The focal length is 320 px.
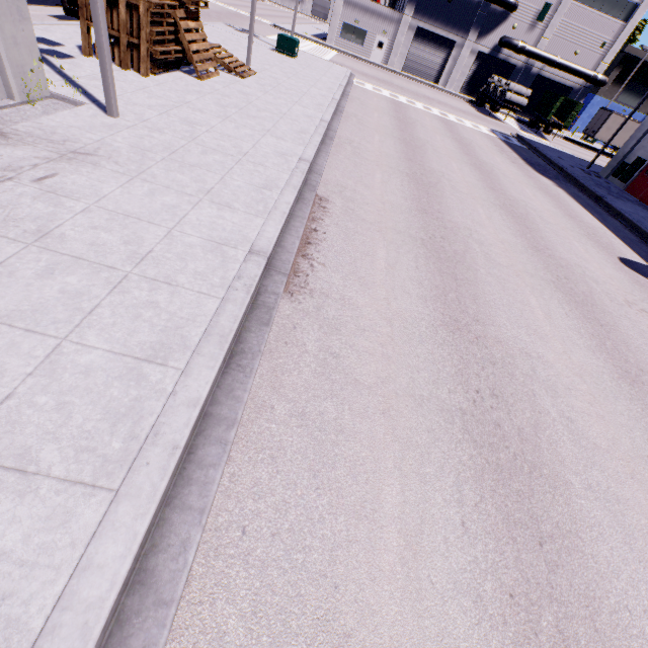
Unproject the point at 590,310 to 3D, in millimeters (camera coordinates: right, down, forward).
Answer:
(6620, -339, 8039)

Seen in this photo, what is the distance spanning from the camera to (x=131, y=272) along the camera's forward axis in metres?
4.30

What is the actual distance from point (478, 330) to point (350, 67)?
35040 millimetres

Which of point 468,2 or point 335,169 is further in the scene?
point 468,2

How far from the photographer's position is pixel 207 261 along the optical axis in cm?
489

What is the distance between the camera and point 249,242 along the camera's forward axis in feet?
18.2

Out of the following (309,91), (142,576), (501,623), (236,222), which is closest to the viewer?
(142,576)

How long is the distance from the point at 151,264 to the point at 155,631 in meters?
3.93

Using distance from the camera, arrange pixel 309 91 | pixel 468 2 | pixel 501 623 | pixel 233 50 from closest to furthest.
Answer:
pixel 501 623 < pixel 309 91 < pixel 233 50 < pixel 468 2

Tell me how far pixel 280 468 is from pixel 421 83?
49000 mm

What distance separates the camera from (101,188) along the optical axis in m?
5.45

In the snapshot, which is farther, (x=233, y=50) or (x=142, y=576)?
(x=233, y=50)

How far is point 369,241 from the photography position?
7.35m

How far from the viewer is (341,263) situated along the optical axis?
638 centimetres

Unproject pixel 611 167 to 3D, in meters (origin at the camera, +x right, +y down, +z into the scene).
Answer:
(20.67, -11.26, 23.33)

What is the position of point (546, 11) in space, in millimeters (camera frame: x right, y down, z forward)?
(24758, -34797, 36094)

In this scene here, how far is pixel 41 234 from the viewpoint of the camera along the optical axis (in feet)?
14.2

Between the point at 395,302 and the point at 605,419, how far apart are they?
3.90 meters

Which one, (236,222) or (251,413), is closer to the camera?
(251,413)

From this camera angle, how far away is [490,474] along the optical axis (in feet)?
13.1

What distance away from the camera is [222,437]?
333 centimetres

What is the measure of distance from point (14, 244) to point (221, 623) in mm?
4813

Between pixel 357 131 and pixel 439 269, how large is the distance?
10078 millimetres
